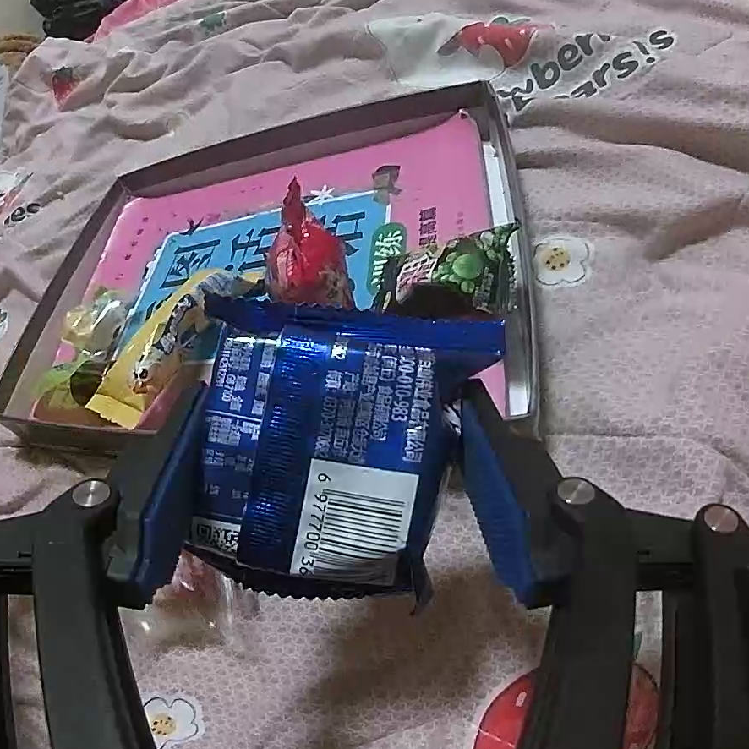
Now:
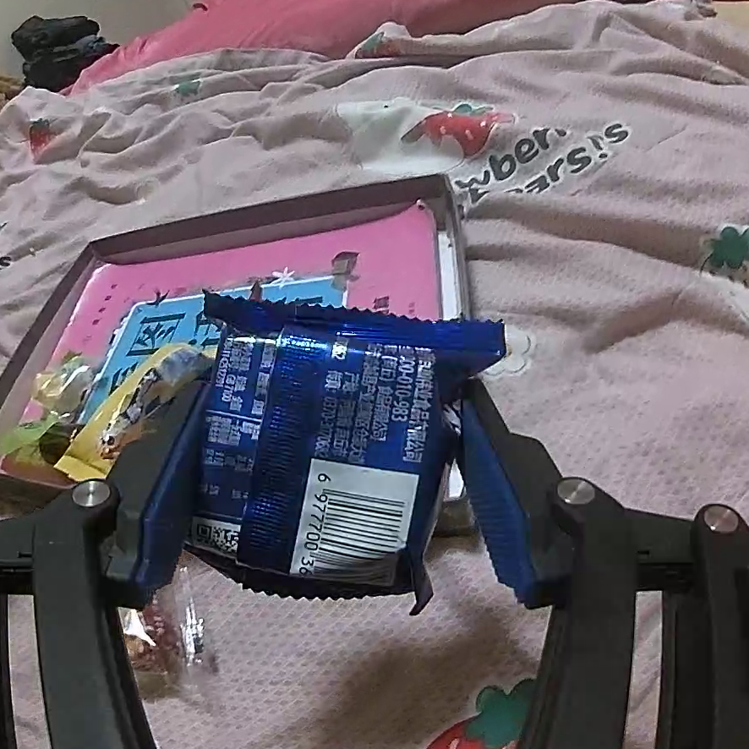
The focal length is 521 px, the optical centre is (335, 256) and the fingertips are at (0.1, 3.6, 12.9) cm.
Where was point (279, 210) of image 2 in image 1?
[314, 127]
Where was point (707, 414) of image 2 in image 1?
out of view
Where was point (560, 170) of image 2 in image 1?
[607, 75]
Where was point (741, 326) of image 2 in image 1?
out of view
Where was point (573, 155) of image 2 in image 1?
[619, 60]
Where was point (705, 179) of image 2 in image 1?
out of view
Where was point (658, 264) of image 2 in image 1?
[716, 168]
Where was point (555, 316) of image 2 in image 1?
[613, 222]
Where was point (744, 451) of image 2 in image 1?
out of view
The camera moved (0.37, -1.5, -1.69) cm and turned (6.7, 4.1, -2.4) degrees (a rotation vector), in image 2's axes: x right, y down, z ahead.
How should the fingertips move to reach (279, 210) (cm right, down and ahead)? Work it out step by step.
Same point in image 1: (314, 127)
Lens distortion: too large to triangulate
Depth ≈ 37.1 cm
Right of the camera = (x - centre x) × depth / focal length = (279 - 335) × 37.1 / 521 = -4.0 cm
Down from the camera = (y - centre y) × depth / focal length = (210 - 256) × 37.1 / 521 = -3.3 cm
Offset = (right, down, depth) - fingertips = (-4.0, -3.3, 37.1) - (0.1, 3.6, 12.9) = (-4.1, -6.9, 24.2) cm
Is that point where the fingertips would close? no
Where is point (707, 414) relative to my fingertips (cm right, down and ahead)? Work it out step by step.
Same point in image 1: out of view, so can't triangulate
Depth ≈ 16.5 cm
Right of the camera ≈ 15.2 cm
Down from the camera ≈ 6.4 cm
Offset = (right, down, depth) - fingertips = (15.2, 6.4, 16.5) - (0.1, 3.6, 12.9) = (15.1, 2.8, 3.6) cm
Is that point where the fingertips would close? no
